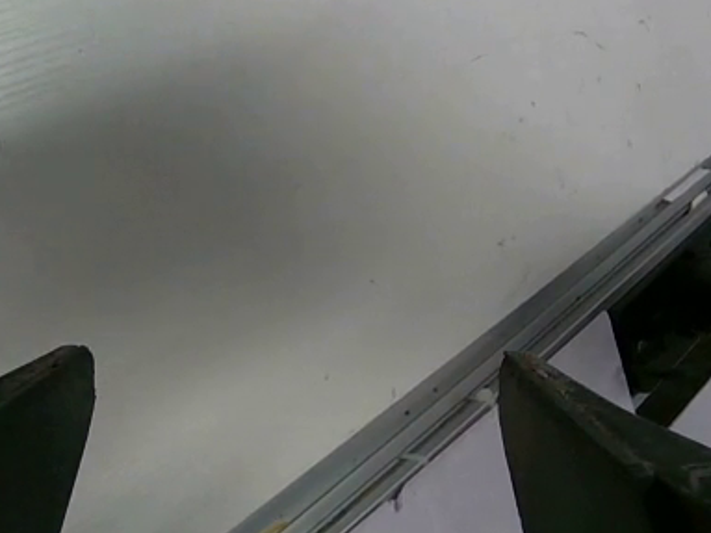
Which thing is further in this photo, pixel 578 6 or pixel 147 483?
pixel 578 6

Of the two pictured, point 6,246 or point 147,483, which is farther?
point 147,483

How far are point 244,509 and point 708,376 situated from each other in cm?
43.5

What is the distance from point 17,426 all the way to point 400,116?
34.9 centimetres

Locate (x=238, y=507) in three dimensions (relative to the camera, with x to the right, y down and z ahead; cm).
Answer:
(-5.7, 11.7, 34.7)

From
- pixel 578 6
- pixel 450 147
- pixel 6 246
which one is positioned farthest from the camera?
pixel 578 6

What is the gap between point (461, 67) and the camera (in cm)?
46.6

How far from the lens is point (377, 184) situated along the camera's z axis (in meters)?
0.416

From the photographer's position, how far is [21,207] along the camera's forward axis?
0.299 meters

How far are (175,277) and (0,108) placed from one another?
0.104 meters

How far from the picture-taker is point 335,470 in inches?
15.05

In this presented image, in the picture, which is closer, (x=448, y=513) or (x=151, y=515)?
(x=151, y=515)

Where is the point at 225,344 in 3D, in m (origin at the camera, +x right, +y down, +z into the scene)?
(-0.063, 0.038, 0.350)

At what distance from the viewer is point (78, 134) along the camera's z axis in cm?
31.6

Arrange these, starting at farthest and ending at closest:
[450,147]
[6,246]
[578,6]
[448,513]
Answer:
[578,6], [450,147], [448,513], [6,246]

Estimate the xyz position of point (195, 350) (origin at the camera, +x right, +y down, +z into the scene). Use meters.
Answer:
(-0.076, 0.040, 0.341)

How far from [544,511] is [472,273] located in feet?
1.122

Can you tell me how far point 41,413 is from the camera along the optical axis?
120 millimetres

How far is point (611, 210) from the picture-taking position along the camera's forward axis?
0.551 m

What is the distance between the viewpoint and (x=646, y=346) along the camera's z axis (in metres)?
0.553

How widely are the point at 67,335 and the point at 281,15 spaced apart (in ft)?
0.656

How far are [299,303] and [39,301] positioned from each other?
0.427 ft

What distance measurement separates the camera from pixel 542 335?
1.605 ft
